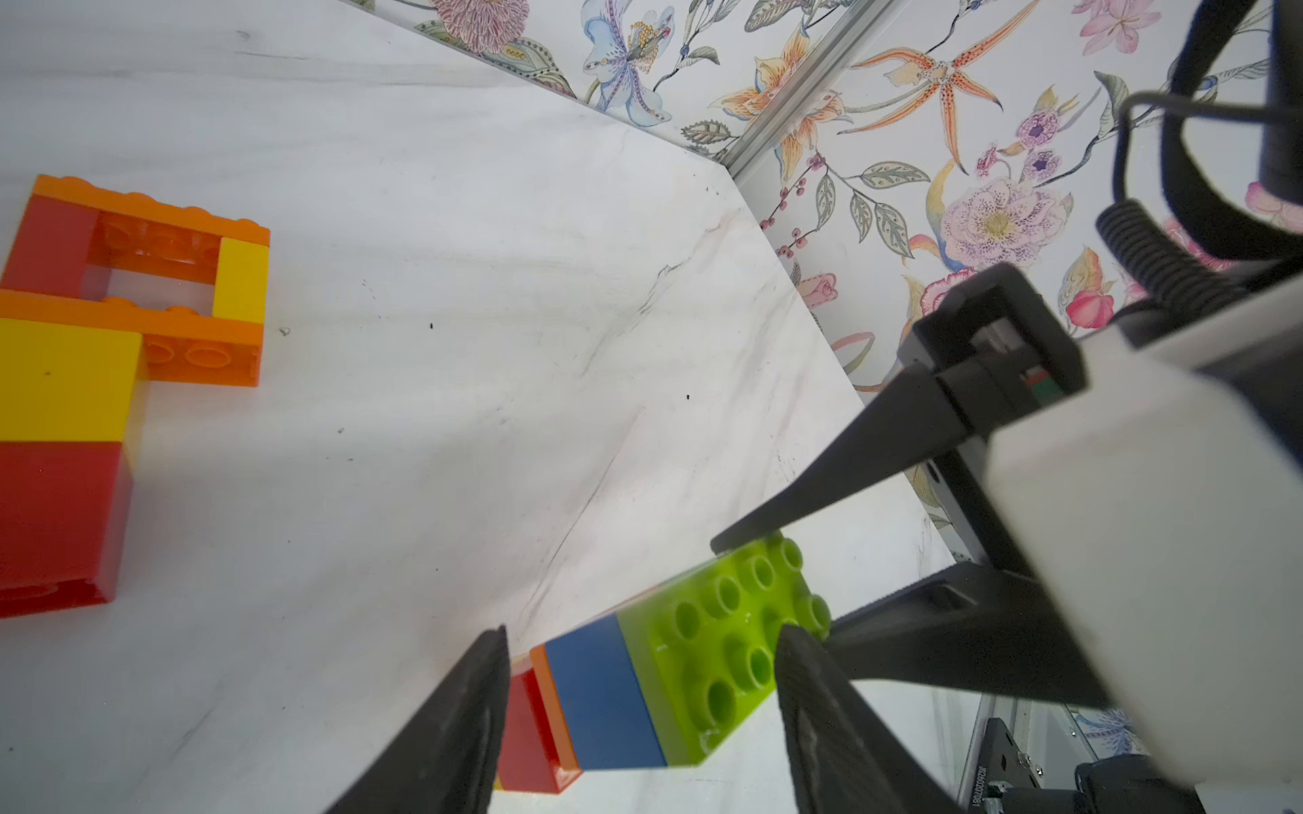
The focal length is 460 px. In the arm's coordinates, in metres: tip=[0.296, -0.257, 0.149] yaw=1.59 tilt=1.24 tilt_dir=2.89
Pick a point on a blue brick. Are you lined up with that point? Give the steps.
Blue brick: at (604, 713)
Spot straight below the gripper: (625, 661)
Offset right in the picture ~ 0.006 m (measured in the arm's xy plane; from this camera angle, the point appears left of the landing spot)
Offset up in the picture ~ -0.007 m
Picture right, in the arm's axes = (cos(yaw), sin(yaw)) = (cos(1.59), sin(1.59)) = (-0.019, 1.000)
Picture up, in the arm's axes = (-sin(yaw), cos(yaw)) = (-1.000, -0.019)
Move = offset right * picture right + offset up * picture up = 0.006 * (-0.019, 1.000) + (-0.007) * (-1.000, -0.019) = (0.007, 0.006) m
Target = tip + move = (0.296, -0.257) + (0.007, 0.006) = (0.303, -0.251) m
Distance to move = sqrt(0.007**2 + 0.006**2) = 0.009 m
Lined up (within 0.02 m)? 0.009 < 0.02, so yes
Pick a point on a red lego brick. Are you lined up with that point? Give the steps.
Red lego brick: at (531, 778)
Spot straight below the gripper: (625, 661)
Offset right in the picture ~ 0.016 m (measured in the arm's xy plane; from this camera angle, the point appears left of the landing spot)
Offset up in the picture ~ -0.018 m
Picture right, in the arm's axes = (cos(yaw), sin(yaw)) = (cos(1.59), sin(1.59)) = (-0.019, 1.000)
Picture up, in the arm's axes = (-sin(yaw), cos(yaw)) = (-1.000, -0.019)
Move = offset right * picture right + offset up * picture up = 0.016 * (-0.019, 1.000) + (-0.018) * (-1.000, -0.019) = (0.018, 0.016) m
Target = tip + move = (0.296, -0.257) + (0.018, 0.016) = (0.314, -0.241) m
Distance to move = sqrt(0.018**2 + 0.016**2) = 0.024 m
Lined up (within 0.02 m)? 0.024 >= 0.02, so no
